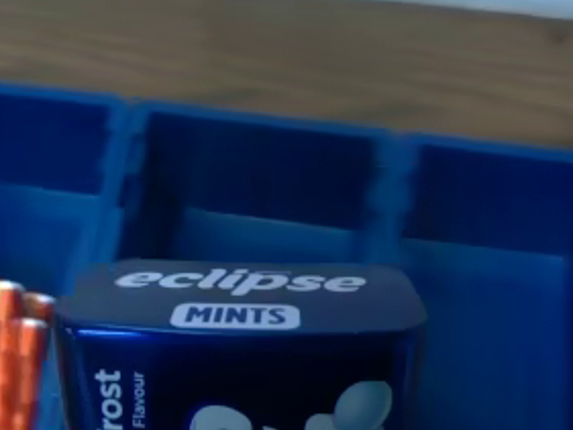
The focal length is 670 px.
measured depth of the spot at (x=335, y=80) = 0.361 m.
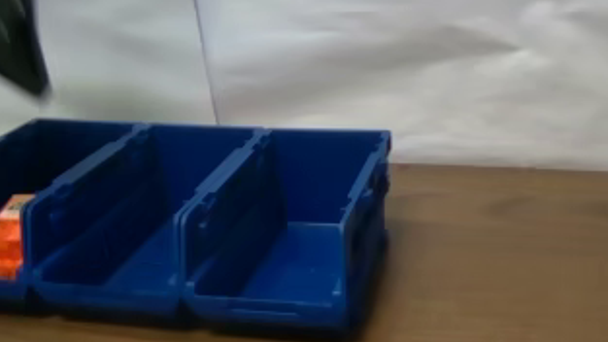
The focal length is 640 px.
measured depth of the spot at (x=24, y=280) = 0.413 m.
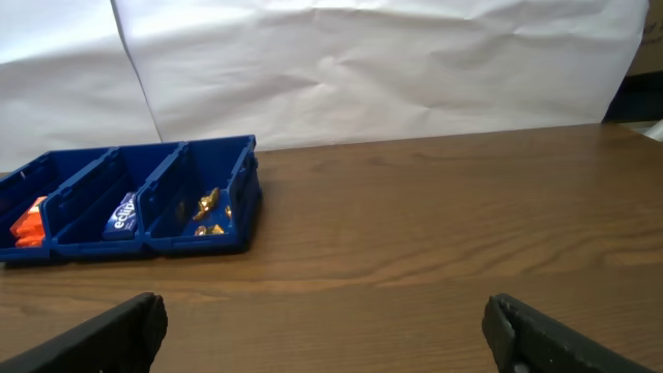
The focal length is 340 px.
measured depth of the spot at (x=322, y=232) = 0.404 m.
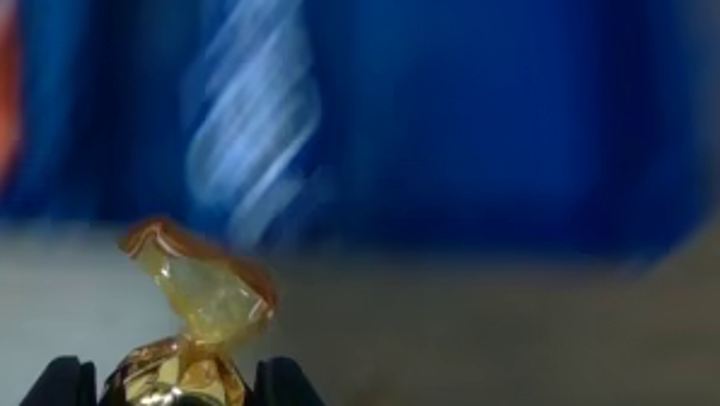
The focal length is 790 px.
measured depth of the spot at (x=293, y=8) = 0.307 m.
